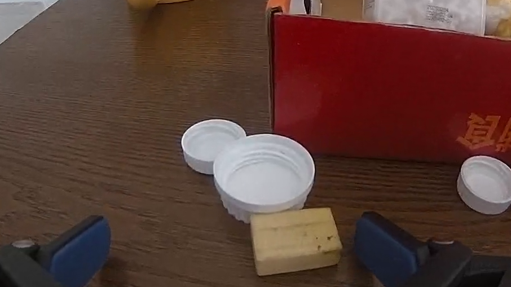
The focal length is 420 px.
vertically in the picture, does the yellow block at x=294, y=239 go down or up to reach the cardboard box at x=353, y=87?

Up

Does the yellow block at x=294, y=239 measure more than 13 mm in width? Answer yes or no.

Yes

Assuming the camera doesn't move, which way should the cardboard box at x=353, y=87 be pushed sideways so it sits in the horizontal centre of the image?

Left

